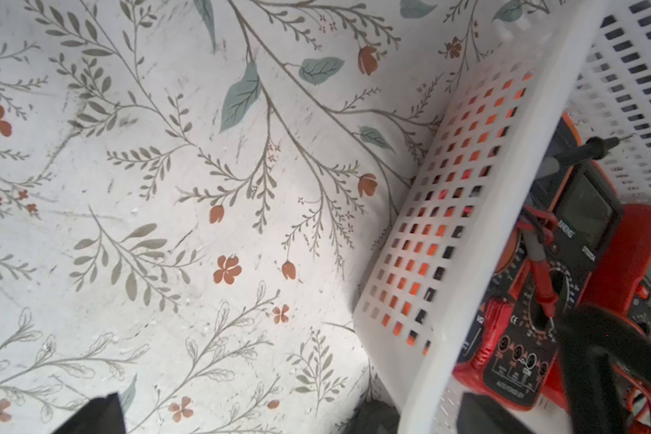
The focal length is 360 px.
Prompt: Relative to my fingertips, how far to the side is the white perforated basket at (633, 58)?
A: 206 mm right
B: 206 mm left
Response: A

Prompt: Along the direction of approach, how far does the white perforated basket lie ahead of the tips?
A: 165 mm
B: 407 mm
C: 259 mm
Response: A

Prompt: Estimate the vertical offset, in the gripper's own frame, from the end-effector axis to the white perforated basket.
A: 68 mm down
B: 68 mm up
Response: B

